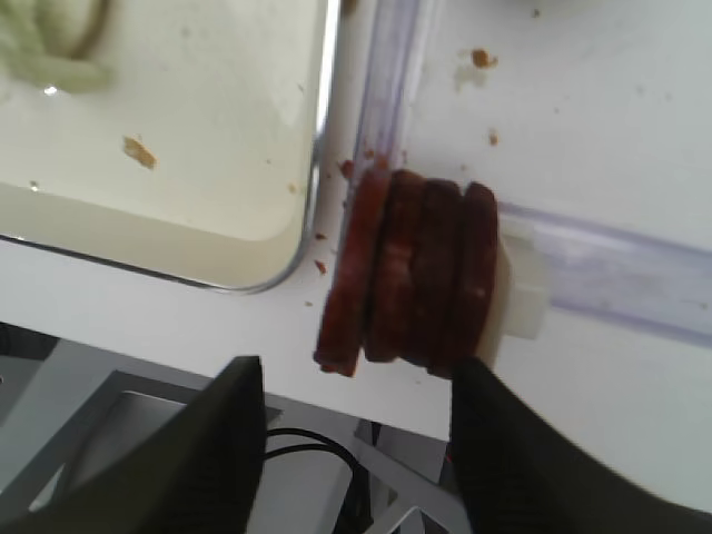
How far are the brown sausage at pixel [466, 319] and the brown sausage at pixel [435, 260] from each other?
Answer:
1.8 cm.
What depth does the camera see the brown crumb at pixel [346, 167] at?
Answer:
19.5 cm.
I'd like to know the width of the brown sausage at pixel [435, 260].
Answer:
1.2 cm.
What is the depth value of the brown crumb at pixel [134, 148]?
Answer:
20.2 cm.
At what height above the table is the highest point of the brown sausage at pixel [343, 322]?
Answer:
6.6 cm.
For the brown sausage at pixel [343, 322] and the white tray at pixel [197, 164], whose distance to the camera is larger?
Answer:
The white tray.
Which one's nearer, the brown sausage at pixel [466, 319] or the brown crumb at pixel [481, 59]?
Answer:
The brown sausage.
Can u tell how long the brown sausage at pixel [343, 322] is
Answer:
6.1 cm.
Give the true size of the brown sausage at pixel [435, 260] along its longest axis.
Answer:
5.4 cm.
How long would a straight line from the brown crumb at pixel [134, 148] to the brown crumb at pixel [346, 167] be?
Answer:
8.0 cm.
